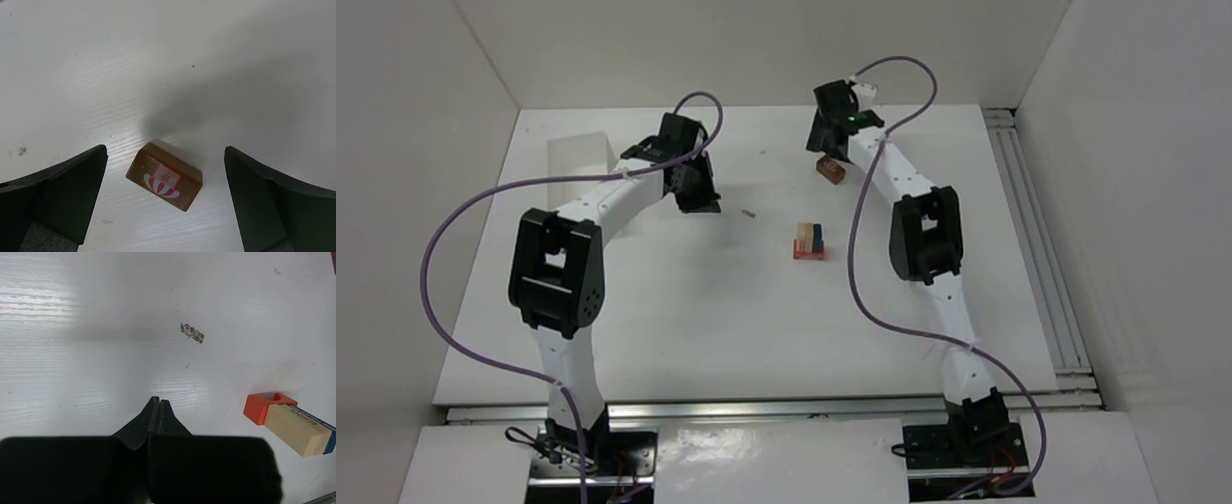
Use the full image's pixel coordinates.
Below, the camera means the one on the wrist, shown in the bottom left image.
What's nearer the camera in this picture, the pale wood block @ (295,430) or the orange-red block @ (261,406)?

pale wood block

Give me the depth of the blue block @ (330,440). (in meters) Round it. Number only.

0.21

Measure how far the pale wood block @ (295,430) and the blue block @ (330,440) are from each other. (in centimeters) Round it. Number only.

4

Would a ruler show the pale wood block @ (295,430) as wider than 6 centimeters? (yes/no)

no

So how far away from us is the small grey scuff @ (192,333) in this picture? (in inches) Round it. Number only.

8

